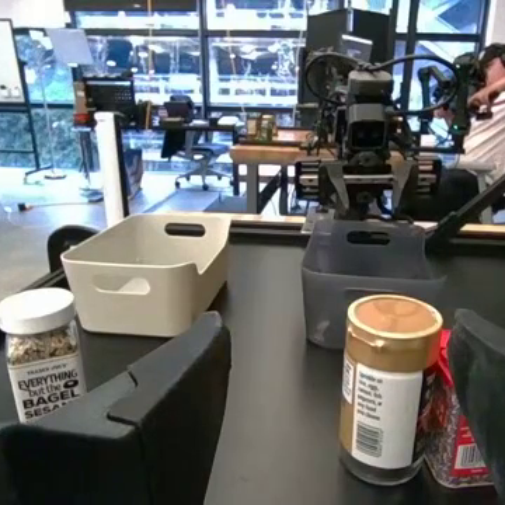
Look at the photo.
Q1. To push the white-lidded jar at <37, 313> away from the brown cork-topped jar at <393, 321>, which side of the white-lidded jar at <37, 313> does my hand go on, right or left, from the camera's view?
A1. right

Q2. Would cropping away the left half of the photo leave the white-lidded jar at <37, 313> in it?
A2. no

